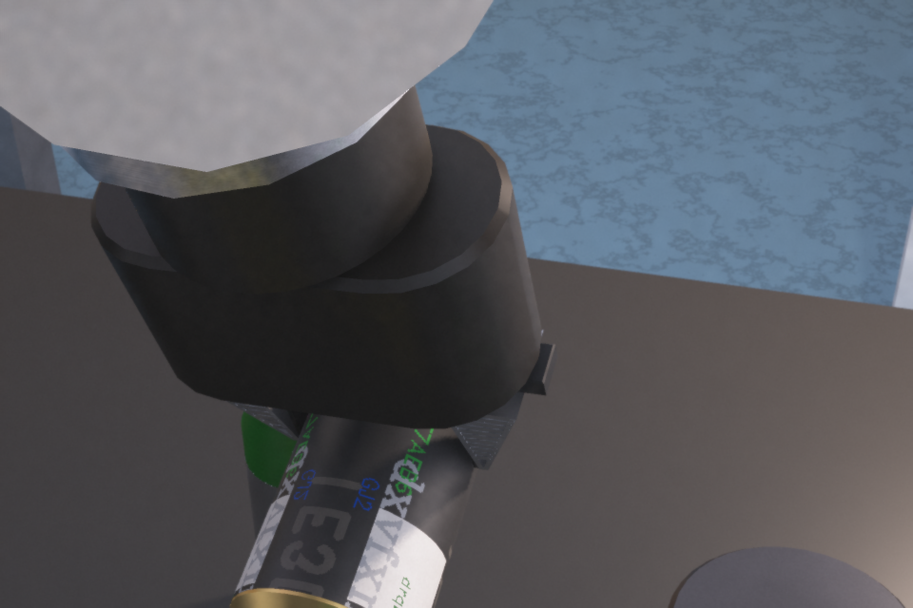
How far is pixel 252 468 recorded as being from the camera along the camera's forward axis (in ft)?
1.653

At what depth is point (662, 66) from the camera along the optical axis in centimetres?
299.6

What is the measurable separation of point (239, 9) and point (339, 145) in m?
0.059

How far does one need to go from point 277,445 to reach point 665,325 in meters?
0.319

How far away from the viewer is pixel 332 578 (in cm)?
34.0

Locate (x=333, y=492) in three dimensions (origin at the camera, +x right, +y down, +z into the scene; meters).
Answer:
(-0.033, 0.051, 0.355)

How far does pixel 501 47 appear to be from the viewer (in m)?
3.097

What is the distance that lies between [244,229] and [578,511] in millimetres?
380

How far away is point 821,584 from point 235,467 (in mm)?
323

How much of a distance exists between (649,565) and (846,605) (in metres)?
0.188

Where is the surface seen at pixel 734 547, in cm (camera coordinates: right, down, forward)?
(12.6, 11.0, 59.8)

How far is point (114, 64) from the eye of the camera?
190 millimetres

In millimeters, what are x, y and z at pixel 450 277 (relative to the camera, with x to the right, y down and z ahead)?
(-1, -6, 287)

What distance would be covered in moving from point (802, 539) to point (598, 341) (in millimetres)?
176

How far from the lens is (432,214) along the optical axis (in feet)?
0.972

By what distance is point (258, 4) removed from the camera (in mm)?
197

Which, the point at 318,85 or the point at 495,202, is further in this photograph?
the point at 495,202

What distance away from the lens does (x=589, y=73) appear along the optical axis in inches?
116.74

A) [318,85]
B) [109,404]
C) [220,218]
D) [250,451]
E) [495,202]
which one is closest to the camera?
[318,85]

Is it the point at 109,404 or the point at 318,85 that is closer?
the point at 318,85

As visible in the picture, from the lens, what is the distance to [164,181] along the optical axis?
0.818 ft

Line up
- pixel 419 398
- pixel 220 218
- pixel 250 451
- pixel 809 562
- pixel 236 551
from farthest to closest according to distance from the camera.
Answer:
pixel 236 551 → pixel 250 451 → pixel 809 562 → pixel 419 398 → pixel 220 218
